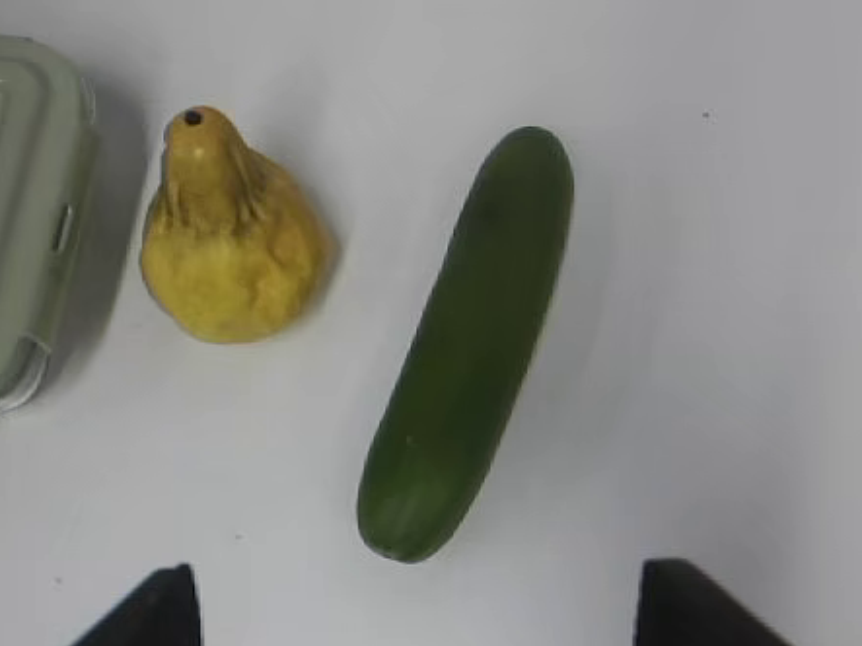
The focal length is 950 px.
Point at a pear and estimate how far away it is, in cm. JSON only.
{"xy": [228, 234], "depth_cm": 32.8}
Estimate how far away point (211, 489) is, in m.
0.372
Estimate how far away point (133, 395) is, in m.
0.383
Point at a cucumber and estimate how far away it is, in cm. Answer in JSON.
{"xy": [469, 335], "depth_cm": 34.3}
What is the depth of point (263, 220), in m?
0.335
